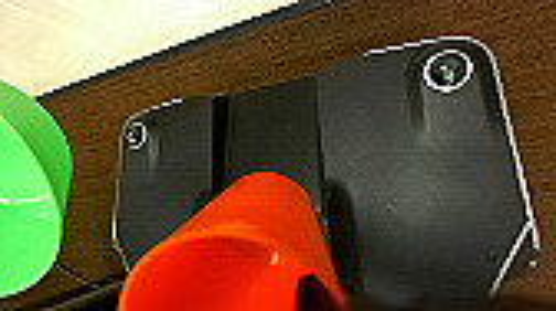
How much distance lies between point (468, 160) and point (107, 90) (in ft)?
3.538

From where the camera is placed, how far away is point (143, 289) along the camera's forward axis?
4.66 inches

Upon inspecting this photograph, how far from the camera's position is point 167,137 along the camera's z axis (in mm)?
574

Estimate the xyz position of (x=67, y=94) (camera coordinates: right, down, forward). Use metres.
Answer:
(-0.800, -0.233, 1.140)

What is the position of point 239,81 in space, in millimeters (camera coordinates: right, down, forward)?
(-102, -203, 817)

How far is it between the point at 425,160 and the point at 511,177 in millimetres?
91

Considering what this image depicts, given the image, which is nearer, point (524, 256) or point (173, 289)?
point (173, 289)

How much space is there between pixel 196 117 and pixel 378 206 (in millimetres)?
353

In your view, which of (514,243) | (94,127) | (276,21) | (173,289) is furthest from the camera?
(94,127)

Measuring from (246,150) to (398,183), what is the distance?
0.869ft

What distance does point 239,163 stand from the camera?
1.764 feet

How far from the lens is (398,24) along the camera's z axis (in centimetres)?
66.9

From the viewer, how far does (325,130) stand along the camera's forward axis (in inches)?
17.21

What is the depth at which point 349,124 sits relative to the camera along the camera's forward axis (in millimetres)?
426

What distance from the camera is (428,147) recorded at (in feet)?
1.256

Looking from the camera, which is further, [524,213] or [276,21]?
[276,21]

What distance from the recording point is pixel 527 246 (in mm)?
329

